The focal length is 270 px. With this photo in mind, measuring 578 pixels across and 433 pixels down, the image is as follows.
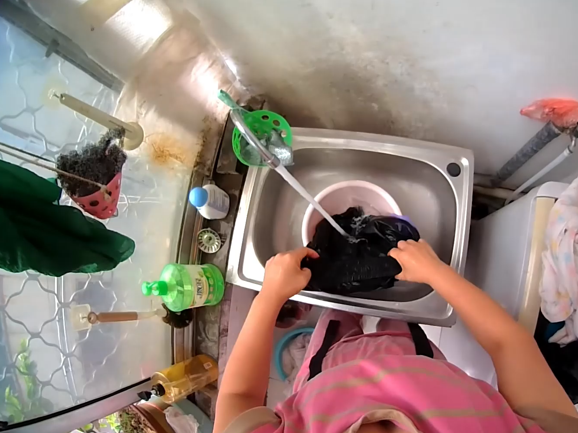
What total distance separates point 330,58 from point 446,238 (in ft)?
1.866

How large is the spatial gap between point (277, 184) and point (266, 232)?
5.77 inches

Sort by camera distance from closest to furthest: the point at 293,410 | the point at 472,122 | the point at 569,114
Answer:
the point at 293,410 → the point at 569,114 → the point at 472,122

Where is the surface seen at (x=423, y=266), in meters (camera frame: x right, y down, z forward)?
(0.259, 0.098, 0.466)

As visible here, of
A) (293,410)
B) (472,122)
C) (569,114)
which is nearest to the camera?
(293,410)

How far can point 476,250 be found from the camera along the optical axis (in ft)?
2.362

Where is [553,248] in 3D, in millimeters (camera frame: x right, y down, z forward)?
(473, 52, 302)

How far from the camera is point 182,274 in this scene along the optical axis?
63.7 centimetres

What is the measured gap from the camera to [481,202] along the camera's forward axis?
106.2cm

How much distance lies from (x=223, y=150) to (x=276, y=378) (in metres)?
1.145

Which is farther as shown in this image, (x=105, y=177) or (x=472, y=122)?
(x=472, y=122)

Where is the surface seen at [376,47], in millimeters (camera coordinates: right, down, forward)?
(183, -400, 511)

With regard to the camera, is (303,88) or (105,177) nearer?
(105,177)

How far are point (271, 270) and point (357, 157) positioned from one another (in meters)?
0.440

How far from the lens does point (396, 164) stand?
0.696 metres

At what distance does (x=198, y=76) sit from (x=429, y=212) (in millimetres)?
736

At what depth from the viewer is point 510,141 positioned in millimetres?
701

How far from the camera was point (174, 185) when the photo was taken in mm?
686

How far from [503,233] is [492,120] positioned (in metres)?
0.380

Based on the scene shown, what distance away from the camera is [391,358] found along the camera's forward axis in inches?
11.59

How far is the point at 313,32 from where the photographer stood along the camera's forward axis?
0.510 meters

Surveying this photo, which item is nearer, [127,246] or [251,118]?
[127,246]

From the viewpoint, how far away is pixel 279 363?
3.953ft
